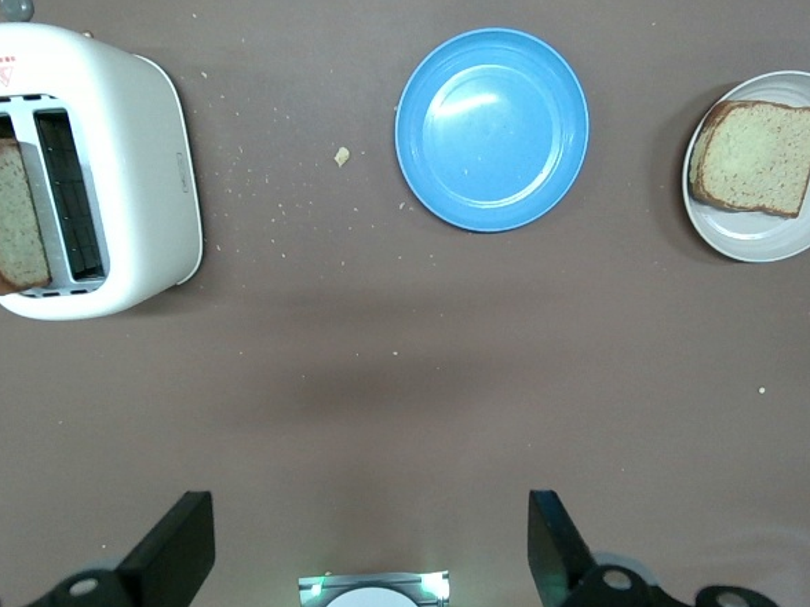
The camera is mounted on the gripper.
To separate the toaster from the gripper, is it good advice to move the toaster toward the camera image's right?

no

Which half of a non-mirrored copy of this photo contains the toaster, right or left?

left

